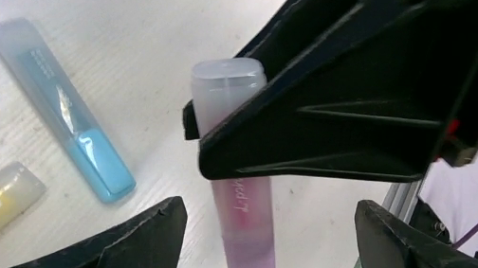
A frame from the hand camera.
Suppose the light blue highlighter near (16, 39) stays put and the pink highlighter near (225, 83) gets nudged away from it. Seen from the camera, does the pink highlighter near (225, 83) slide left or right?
right
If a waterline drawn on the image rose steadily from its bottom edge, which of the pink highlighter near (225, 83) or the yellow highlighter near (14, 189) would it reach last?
the pink highlighter
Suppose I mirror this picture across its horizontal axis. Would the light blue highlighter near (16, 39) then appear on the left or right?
left
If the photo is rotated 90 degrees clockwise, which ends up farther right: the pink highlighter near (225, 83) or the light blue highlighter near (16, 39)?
the light blue highlighter
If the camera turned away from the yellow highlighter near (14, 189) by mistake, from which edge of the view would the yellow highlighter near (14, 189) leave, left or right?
left
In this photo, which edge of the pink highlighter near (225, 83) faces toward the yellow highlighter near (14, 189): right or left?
left
